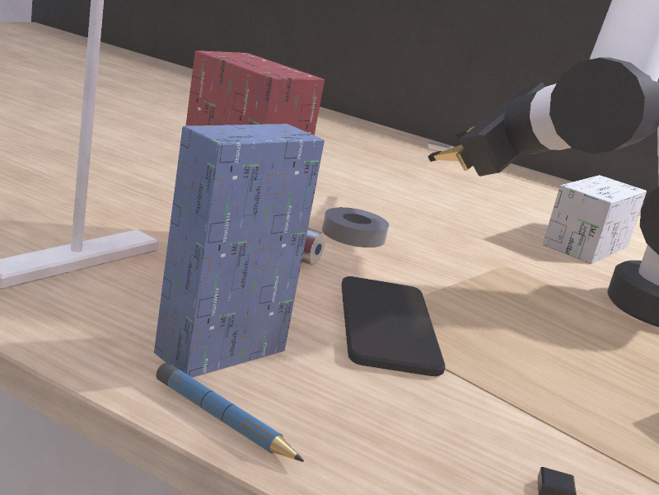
I need to know which is nearer the camera, the phone located at 390,327 or the marker located at 226,412.
marker
What's the length of the vector from the box located at 235,243 to the marker located at 226,412, in centimetres? Number only.
10.9
What is the distance between the camera and the box located at 235,243, in centimetres? Number only.
53.4
Determine the distance from the phone located at 390,327 to point 25,328. Give it in centimetres. Number only.
28.0
What's the camera's distance to point 212,275, in centimetres? Number only.
53.1
Looking from the camera, how much further away is point 321,112 than point 380,380, in centimetres? Number only.
89.0
Tell me how far into the scene point 488,30 sits, measured from the camera. Give it in centimetres. Number only.
135.6
how far is point 321,112 from point 212,275 in real life
Give it in centimetres. Number only.
99.6
